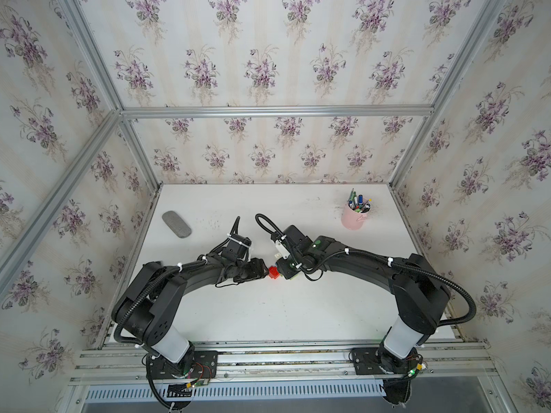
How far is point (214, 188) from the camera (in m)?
1.217
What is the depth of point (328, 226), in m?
1.079
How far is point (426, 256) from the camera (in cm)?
103.6
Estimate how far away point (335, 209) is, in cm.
112.9
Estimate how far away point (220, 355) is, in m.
0.764
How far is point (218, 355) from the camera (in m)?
0.762
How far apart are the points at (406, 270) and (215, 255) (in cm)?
46.8
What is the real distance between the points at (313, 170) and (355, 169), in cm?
20.3
